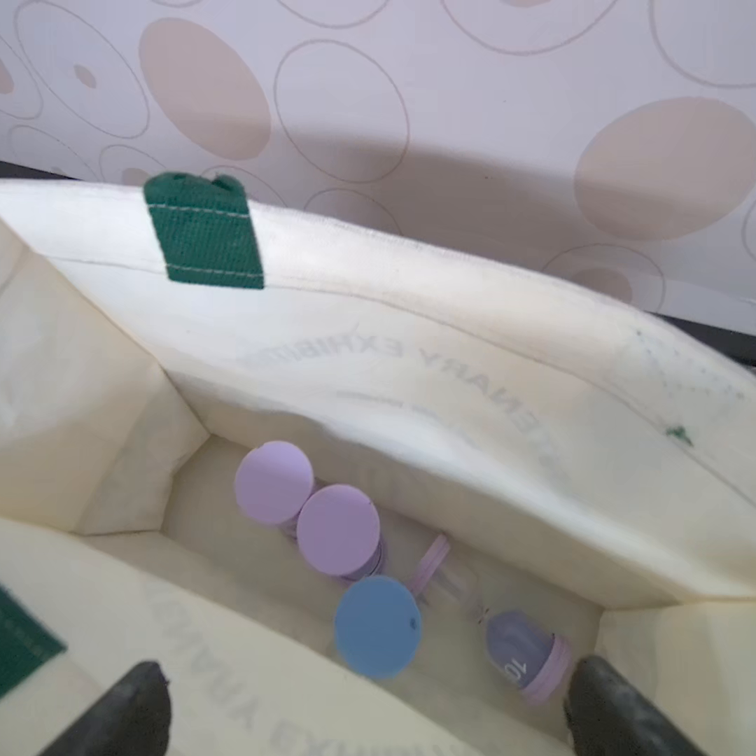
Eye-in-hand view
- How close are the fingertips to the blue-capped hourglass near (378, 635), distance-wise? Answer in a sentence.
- Measured from the fingertips, the blue-capped hourglass near (378, 635) is 0.142 meters away.
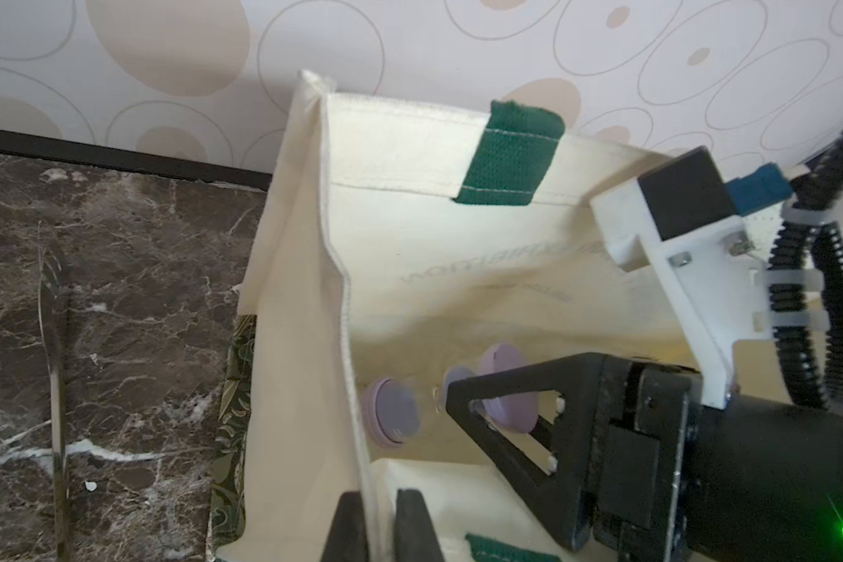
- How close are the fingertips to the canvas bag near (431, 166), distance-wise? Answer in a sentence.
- Measured from the fingertips, the canvas bag near (431, 166) is 0.109 meters away.
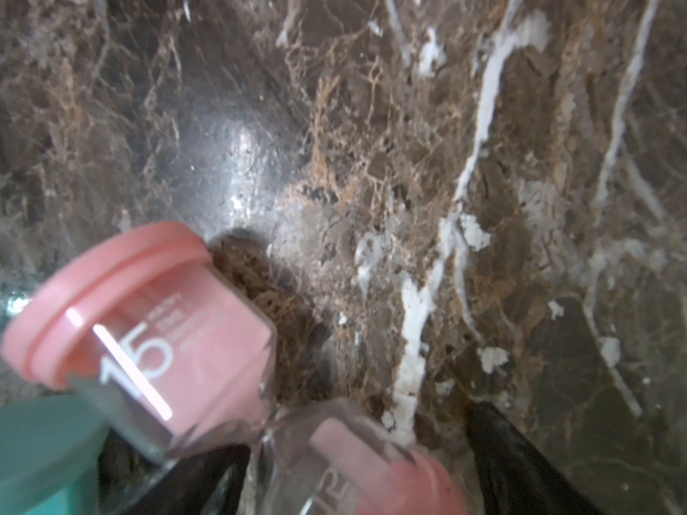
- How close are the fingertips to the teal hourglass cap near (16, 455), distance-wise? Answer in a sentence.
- Measured from the fingertips, the teal hourglass cap near (16, 455) is 0.090 meters away.
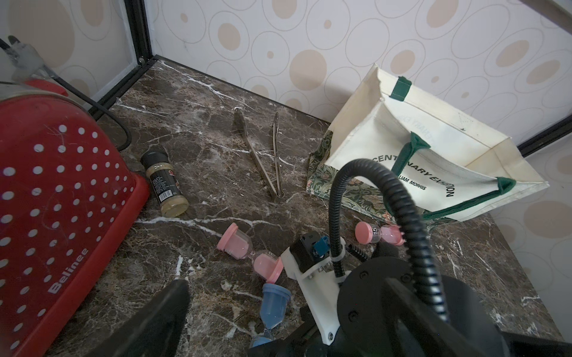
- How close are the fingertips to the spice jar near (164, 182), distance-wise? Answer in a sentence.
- Measured from the fingertips, the spice jar near (164, 182) is 0.290 meters away.
